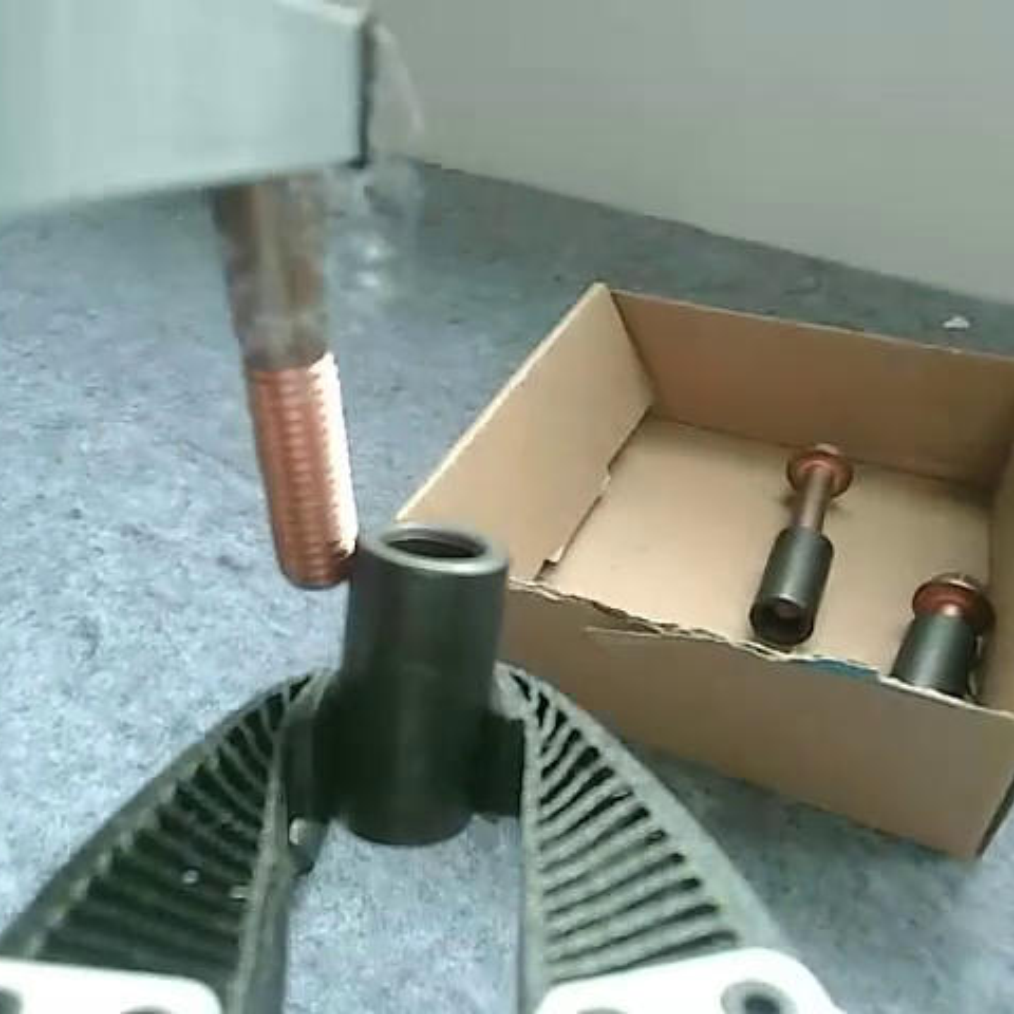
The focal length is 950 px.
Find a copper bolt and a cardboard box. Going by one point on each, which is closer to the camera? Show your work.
Copper bolt: at (818, 474), depth ≈ 31.0 cm
Cardboard box: at (626, 459), depth ≈ 34.5 cm
Comparison: 31.0 < 34.5
Closer to the camera: copper bolt
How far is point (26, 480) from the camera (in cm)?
36.4
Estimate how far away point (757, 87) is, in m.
0.45
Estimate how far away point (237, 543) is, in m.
0.33
